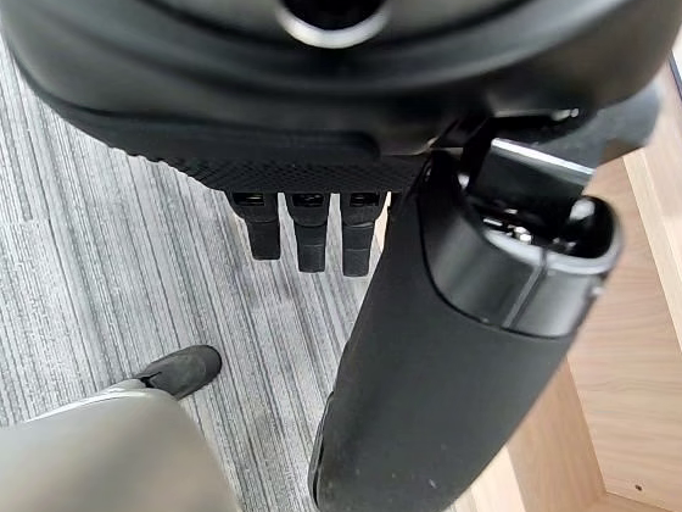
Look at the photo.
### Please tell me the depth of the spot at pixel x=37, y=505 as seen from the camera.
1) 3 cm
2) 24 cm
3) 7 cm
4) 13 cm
4

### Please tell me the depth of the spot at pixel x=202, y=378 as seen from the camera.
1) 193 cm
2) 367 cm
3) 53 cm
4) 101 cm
3

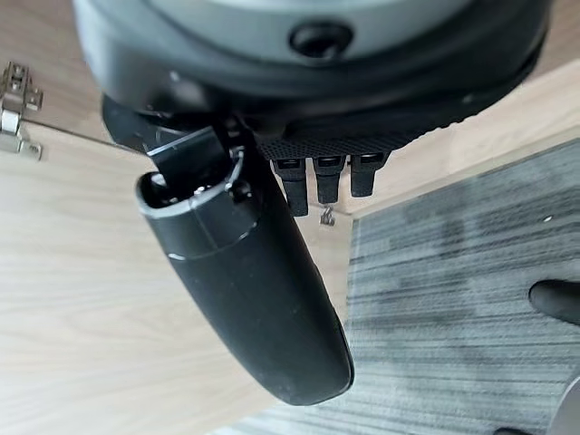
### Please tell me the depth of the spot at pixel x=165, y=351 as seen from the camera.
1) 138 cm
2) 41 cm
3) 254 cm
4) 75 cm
2

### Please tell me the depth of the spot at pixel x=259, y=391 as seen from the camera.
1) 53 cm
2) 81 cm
1

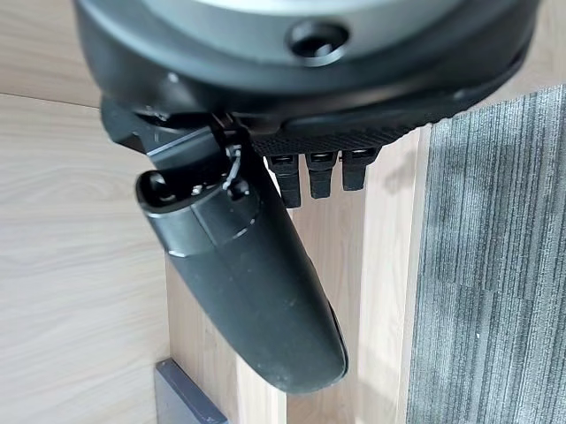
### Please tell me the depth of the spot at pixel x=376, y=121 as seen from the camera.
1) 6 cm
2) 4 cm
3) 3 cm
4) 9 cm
1

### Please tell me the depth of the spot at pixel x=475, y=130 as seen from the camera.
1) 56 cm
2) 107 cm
1

